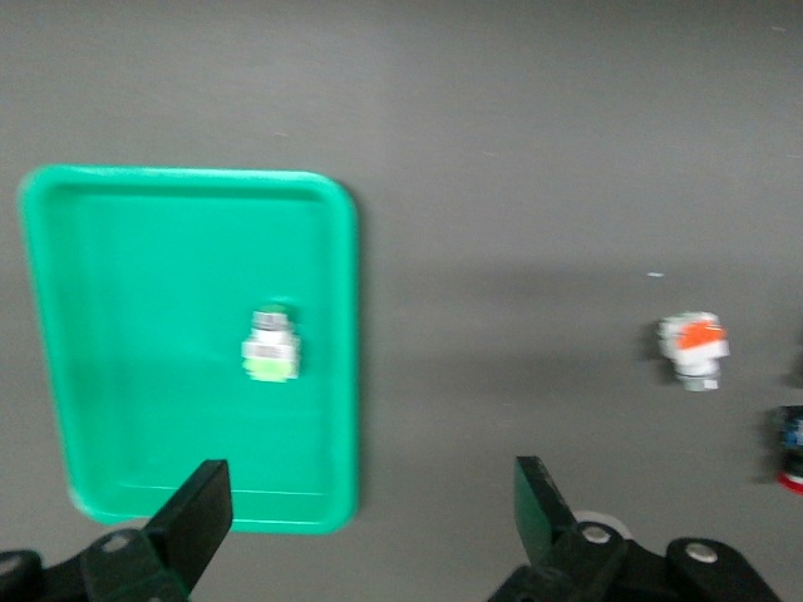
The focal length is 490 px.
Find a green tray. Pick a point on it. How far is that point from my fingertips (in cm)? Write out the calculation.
Where the fingertips would meet: pixel (374, 490), depth ≈ 16.4 cm
Green tray: pixel (157, 260), depth ≈ 41.8 cm
Forward = object depth - fingertip depth = 41.8 - 16.4 = 25.4 cm
Right of the fingertips ≈ -20.4 cm
Down from the fingertips ≈ -10.2 cm
Straight-line distance = √(forward² + right² + down²) = √(25.4² + (-20.4)² + (-10.2)²) = 34.1 cm
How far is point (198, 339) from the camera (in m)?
0.436
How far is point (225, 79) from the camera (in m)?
0.380
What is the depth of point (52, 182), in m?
0.379
